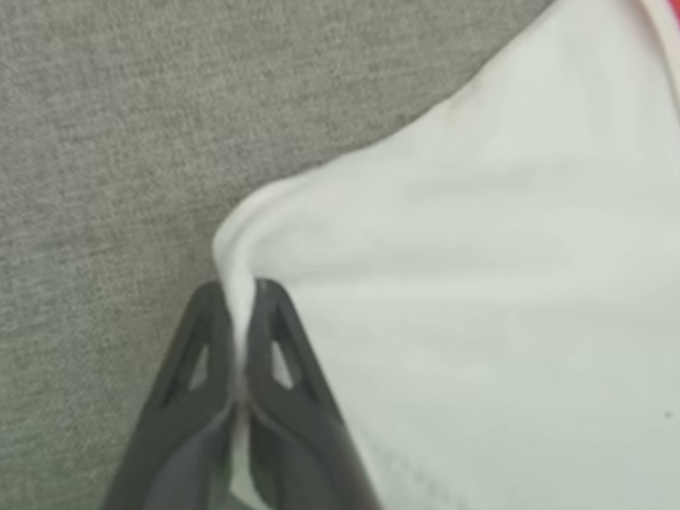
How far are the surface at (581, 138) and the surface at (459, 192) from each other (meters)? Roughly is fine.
Somewhere around 0.03 meters.

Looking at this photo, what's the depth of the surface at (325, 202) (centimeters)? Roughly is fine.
About 13 centimeters.

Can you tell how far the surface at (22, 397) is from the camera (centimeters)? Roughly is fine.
The surface at (22, 397) sits about 11 centimeters away.

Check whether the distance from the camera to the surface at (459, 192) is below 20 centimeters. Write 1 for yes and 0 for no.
1

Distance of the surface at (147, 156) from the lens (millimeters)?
It's about 121 millimeters away.

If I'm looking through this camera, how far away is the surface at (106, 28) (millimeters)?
Maybe 121 millimeters.

